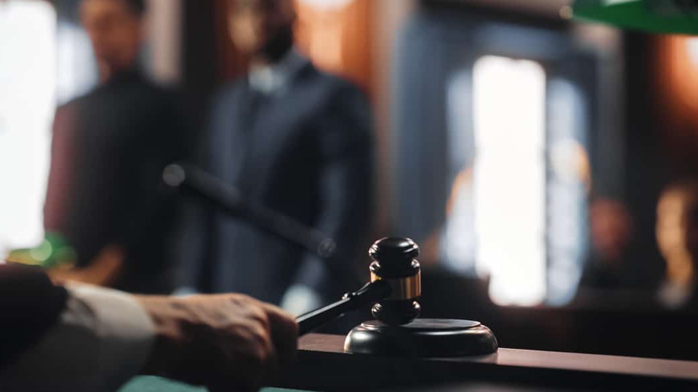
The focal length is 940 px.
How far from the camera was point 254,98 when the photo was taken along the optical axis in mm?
3172

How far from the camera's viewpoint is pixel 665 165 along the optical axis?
320 inches

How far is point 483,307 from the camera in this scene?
2533 mm

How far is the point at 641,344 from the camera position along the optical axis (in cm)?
347

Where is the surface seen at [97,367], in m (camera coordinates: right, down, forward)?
(-0.23, 0.15, 0.85)

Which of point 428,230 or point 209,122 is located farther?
point 428,230

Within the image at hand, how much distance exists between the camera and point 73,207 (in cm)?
356

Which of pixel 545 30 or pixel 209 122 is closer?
pixel 209 122

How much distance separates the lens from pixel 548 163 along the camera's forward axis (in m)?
7.11

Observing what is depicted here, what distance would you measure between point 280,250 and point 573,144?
16.1 ft

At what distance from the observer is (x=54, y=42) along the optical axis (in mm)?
4635

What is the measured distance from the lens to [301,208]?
2.96 m

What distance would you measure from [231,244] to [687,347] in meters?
1.73

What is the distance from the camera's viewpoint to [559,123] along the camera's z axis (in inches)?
284

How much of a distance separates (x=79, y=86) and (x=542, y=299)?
3.79 meters

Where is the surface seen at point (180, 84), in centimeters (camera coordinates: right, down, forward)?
(-92, -61, 514)

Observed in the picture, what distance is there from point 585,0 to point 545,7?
20.1 feet

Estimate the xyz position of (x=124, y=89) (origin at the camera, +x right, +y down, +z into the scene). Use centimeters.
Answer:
(-89, -43, 376)

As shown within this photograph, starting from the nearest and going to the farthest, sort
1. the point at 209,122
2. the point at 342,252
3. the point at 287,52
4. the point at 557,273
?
the point at 342,252
the point at 287,52
the point at 209,122
the point at 557,273

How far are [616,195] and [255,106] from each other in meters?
5.30

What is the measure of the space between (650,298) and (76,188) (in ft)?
9.29

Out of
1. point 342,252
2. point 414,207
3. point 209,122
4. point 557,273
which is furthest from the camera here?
point 557,273

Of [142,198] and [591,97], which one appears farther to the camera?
[591,97]
